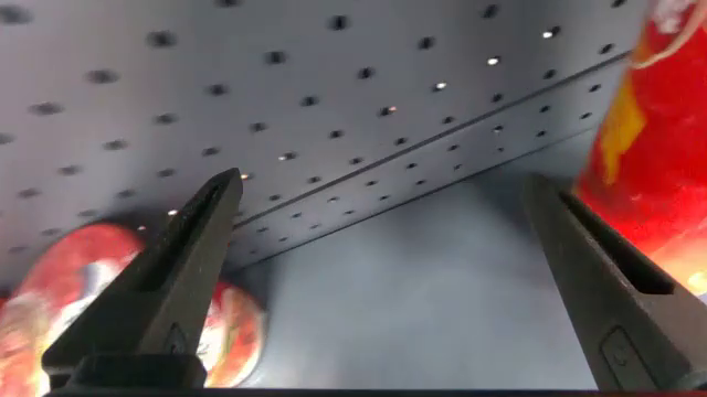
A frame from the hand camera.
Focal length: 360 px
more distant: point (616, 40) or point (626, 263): point (616, 40)
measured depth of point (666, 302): 3.0 inches
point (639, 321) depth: 2.9 inches
